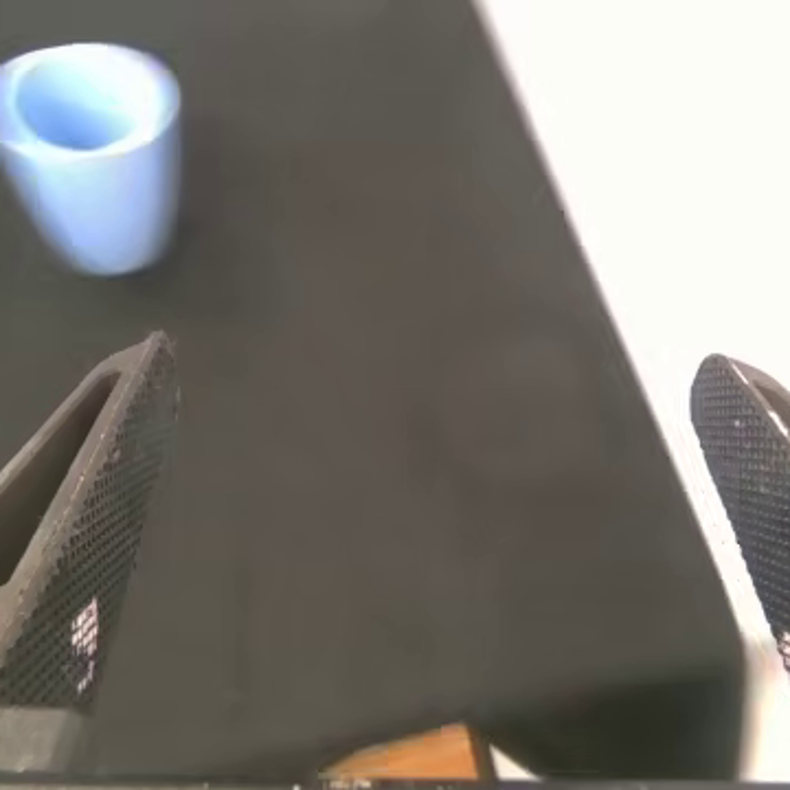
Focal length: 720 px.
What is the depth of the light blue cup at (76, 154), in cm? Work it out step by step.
True size ≈ 11.6 cm
Edge pixels: (76, 44), (76, 268)
Apparent size = 268 − 44 = 224 px
Depth = focal length × true size / apparent size = 720 × 11.6 / 224 = 37.3 cm
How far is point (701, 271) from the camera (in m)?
0.447
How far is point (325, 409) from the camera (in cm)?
39.2
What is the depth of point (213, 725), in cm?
31.1
